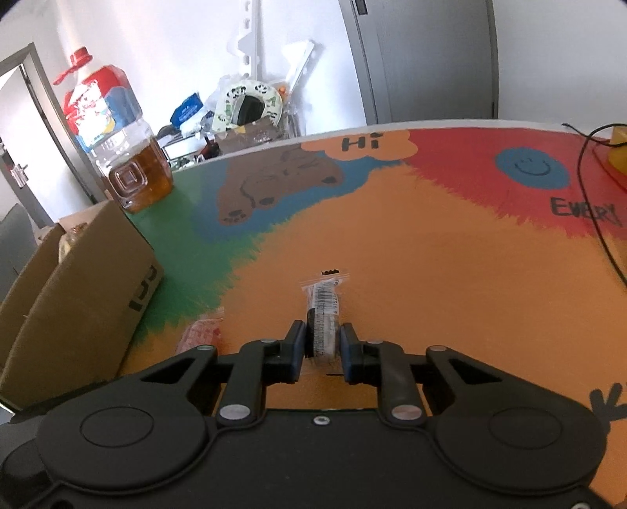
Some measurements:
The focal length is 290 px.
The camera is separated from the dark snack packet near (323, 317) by 13.8 cm.
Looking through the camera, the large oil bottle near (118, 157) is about 34.5 cm away.
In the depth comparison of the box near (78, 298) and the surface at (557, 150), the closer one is the box near (78, 298).
